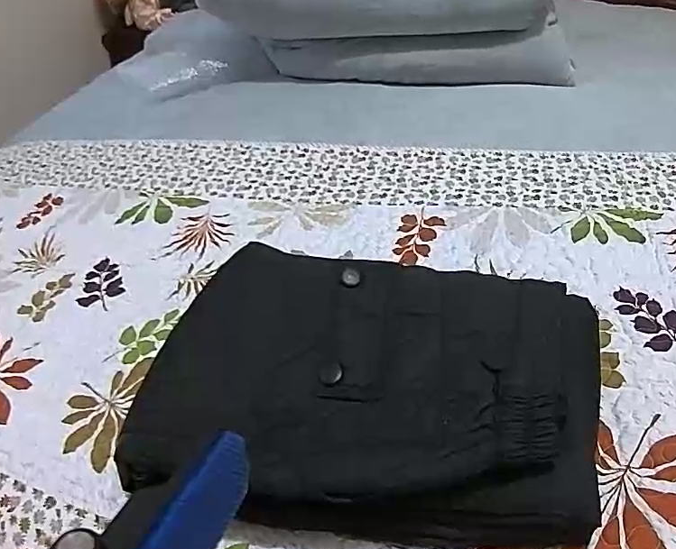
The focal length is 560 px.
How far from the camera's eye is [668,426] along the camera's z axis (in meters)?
0.36

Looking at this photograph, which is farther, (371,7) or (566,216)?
(371,7)

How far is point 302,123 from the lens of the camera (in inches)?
36.93

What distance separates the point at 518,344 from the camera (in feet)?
1.18

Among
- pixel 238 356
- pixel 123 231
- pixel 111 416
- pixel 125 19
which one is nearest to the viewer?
pixel 238 356

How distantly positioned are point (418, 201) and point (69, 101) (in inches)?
39.60

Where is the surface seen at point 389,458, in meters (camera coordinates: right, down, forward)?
(0.027, 0.109, 0.316)

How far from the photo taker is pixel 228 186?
0.79 meters

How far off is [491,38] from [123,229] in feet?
2.37

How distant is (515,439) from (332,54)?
0.92 m

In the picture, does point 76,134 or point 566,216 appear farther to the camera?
point 76,134

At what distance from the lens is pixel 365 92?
40.15 inches

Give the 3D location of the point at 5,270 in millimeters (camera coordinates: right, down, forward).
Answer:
(-463, -3, 665)

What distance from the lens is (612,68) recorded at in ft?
3.32

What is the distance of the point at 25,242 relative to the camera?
716 millimetres

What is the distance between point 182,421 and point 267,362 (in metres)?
0.08

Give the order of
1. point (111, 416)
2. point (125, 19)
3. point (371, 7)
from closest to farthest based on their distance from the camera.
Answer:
1. point (111, 416)
2. point (371, 7)
3. point (125, 19)

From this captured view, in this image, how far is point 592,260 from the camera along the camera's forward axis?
536mm

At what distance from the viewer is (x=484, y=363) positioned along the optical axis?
35.5cm

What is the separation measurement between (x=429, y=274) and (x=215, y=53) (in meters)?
0.94

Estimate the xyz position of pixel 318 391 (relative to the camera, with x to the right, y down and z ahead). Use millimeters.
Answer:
(-15, 80, 377)

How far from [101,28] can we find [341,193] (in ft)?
5.88

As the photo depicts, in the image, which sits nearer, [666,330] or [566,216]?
[666,330]
